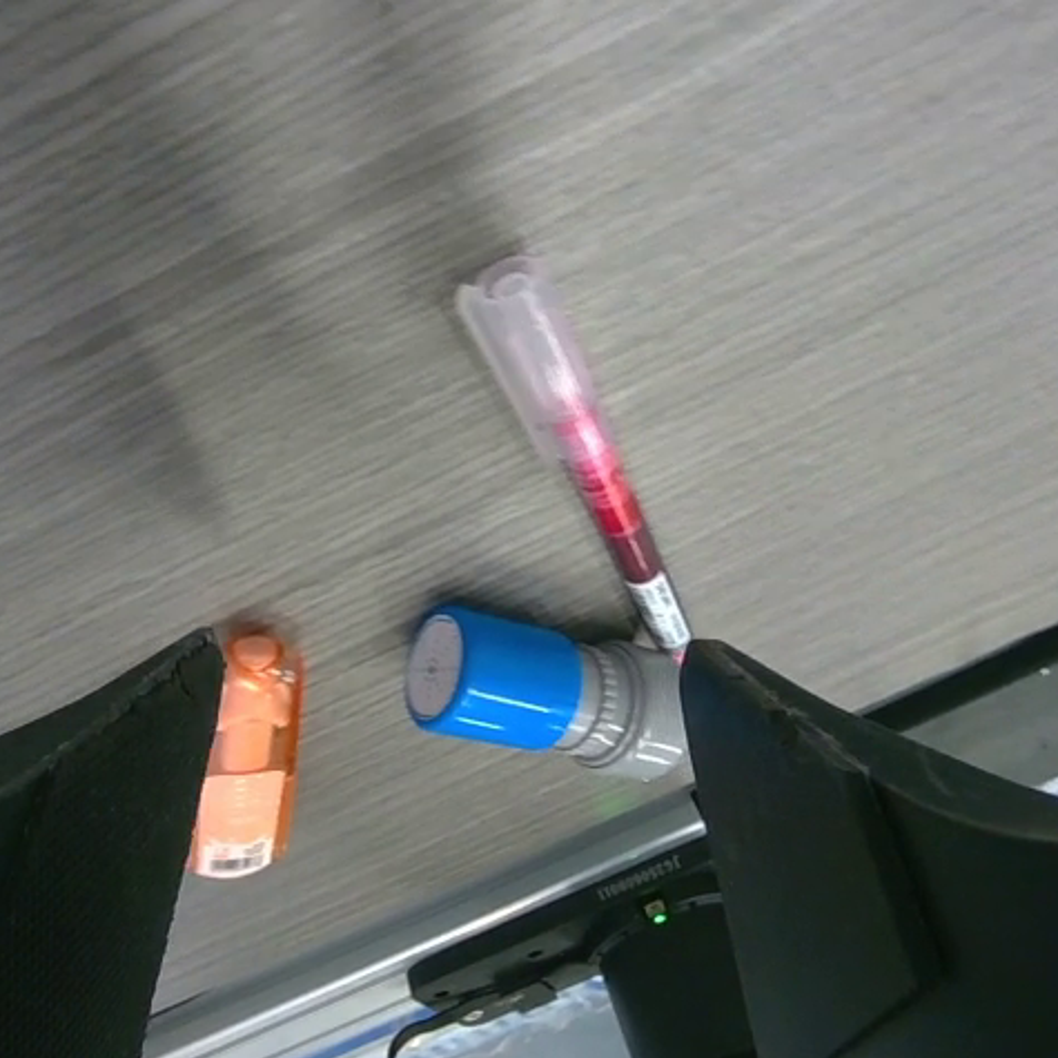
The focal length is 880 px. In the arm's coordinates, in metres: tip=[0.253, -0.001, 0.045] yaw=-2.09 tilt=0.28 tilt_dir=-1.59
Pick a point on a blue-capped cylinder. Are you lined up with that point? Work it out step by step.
Blue-capped cylinder: pixel (533, 691)
Spot straight below the gripper: (416, 514)
Error right in the picture ≈ 0.020 m
Error up in the picture ≈ -0.036 m
Picture right, in the arm's axes = (cos(yaw), sin(yaw)) = (cos(-2.09), sin(-2.09)) = (-0.496, -0.868)
Picture up, in the arm's axes = (-sin(yaw), cos(yaw)) = (0.868, -0.496)
Move = error right · picture right + error up · picture up = 0.020 · (-0.496, -0.868) + (-0.036) · (0.868, -0.496) = (-0.041, 0.000) m
Target = tip + move = (0.253, -0.001) + (-0.041, 0.000) = (0.212, -0.001) m
Length of the move = √((-0.041)² + 0.000²) = 0.041 m
Lined up (within 0.02 m)? 0.041 ≥ 0.02, so no
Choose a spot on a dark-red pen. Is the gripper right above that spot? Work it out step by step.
Dark-red pen: pixel (578, 446)
Spot straight below the gripper: (416, 514)
Error right in the picture ≈ 0.030 m
Error up in the picture ≈ 0.017 m
Picture right, in the arm's axes = (cos(yaw), sin(yaw)) = (cos(-2.09), sin(-2.09)) = (-0.496, -0.868)
Picture up, in the arm's axes = (-sin(yaw), cos(yaw)) = (0.868, -0.496)
Move = error right · picture right + error up · picture up = 0.030 · (-0.496, -0.868) + 0.017 · (0.868, -0.496) = (0.000, -0.034) m
Target = tip + move = (0.253, -0.001) + (0.000, -0.034) = (0.253, -0.035) m
Length of the move = √(0.000² + (-0.034)²) = 0.034 m
Lined up (within 0.02 m)? 0.034 ≥ 0.02, so no
